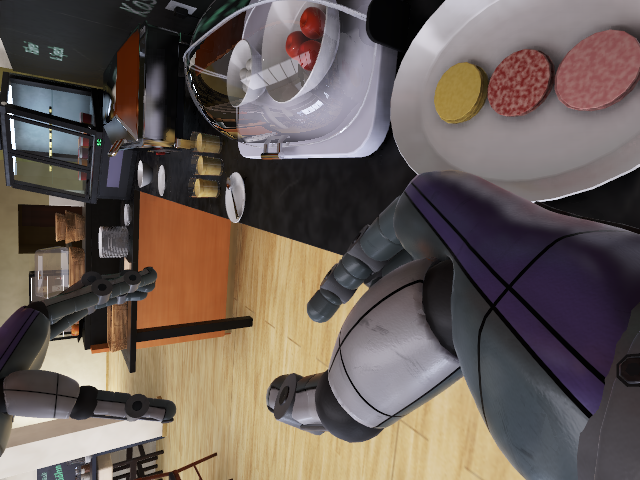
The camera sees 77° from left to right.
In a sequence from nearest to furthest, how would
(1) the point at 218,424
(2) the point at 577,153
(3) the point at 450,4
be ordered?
1. (2) the point at 577,153
2. (3) the point at 450,4
3. (1) the point at 218,424

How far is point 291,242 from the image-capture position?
2715 mm

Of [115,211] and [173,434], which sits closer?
[115,211]

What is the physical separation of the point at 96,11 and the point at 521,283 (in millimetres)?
1764

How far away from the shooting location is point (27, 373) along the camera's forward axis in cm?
26.3

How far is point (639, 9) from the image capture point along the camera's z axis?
0.361 meters

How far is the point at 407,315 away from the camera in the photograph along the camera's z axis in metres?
0.088

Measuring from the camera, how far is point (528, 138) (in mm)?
448

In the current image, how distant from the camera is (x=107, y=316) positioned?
2.933 m

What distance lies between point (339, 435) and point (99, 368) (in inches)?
511.41

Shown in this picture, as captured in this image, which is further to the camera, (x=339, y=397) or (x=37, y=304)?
(x=37, y=304)

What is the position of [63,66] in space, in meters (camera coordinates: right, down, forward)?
(-1.437, -0.972, 2.240)

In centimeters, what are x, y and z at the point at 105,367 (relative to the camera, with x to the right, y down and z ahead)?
(-596.5, 354.6, 1112.0)

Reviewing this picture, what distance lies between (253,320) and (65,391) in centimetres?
303.0

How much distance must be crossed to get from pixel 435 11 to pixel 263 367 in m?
2.924

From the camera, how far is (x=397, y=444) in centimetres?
189.6

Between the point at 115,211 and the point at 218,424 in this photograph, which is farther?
the point at 218,424

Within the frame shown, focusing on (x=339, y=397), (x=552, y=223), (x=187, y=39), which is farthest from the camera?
(x=187, y=39)

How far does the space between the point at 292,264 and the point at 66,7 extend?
177.8 centimetres

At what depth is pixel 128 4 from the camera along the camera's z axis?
4.331ft

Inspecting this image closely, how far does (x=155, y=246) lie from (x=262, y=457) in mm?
1838

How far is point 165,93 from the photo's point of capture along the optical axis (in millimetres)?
1257

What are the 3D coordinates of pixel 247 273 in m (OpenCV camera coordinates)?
(-0.602, 0.278, 3.319)
